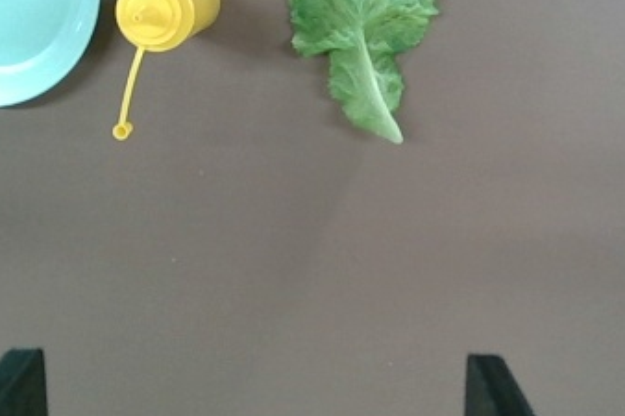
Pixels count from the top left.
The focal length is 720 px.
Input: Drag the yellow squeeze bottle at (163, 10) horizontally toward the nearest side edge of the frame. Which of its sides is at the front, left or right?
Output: Left.
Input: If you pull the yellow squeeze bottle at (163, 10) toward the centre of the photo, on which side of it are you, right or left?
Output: Right.
